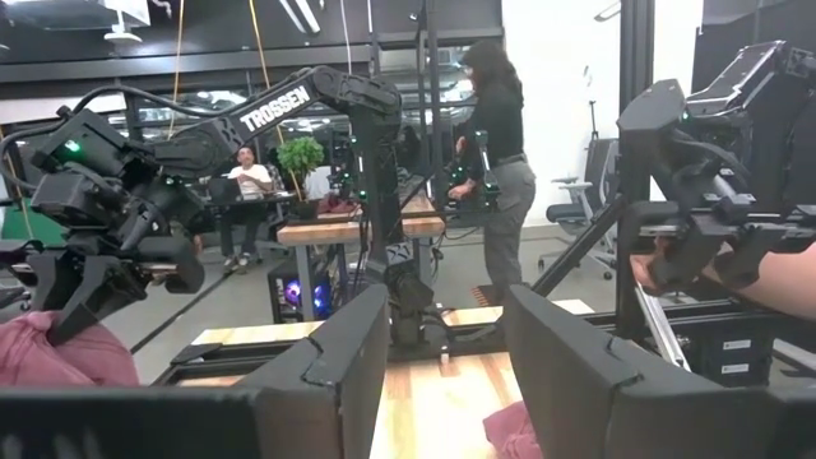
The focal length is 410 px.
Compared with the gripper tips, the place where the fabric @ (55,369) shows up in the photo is lower.
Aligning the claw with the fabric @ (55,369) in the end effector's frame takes 28 cm to the left and 14 cm down.
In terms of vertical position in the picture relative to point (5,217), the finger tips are further down.
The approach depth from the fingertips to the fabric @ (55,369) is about 15 cm.
